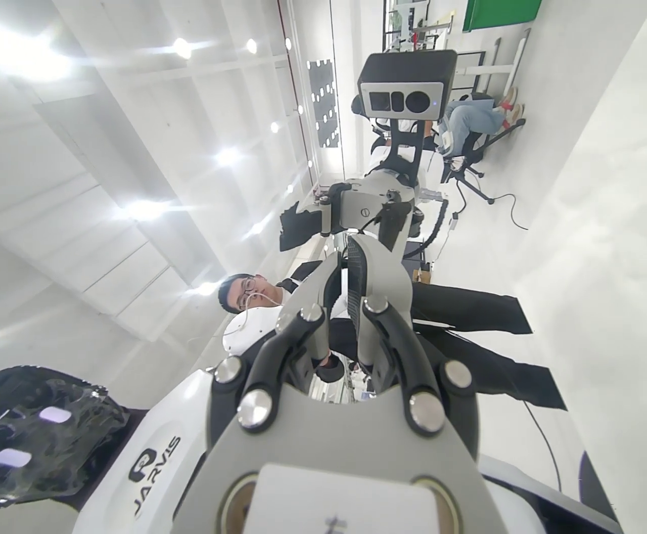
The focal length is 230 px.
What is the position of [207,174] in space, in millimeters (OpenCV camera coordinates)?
(-2106, -1167, 3494)

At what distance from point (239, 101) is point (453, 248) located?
14.069 feet

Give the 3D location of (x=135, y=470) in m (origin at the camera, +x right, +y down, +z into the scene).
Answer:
(-0.276, 0.293, 0.298)

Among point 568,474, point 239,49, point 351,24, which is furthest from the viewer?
point 351,24

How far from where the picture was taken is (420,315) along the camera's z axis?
87.3 centimetres

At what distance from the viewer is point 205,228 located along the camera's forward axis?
3.500m

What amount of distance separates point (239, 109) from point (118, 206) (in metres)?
2.436

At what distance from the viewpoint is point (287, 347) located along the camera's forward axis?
0.246 feet

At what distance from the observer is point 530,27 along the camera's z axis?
1708 millimetres

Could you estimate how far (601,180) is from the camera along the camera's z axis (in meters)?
0.289

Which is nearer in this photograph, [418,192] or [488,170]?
[418,192]

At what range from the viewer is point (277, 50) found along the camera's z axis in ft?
15.413

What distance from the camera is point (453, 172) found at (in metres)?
2.027

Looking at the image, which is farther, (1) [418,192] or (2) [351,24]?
(2) [351,24]

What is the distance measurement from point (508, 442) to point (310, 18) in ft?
23.383

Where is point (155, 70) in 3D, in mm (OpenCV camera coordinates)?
(-2388, -2287, 2879)

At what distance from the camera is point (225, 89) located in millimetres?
3669

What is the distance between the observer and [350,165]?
19.762 ft

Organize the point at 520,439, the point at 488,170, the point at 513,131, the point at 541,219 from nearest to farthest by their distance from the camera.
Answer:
the point at 541,219
the point at 520,439
the point at 513,131
the point at 488,170

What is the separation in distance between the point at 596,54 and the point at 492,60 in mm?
1484

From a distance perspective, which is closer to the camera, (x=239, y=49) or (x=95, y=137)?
(x=95, y=137)

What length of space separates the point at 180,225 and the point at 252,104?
2.563 metres

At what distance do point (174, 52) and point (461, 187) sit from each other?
4271 mm
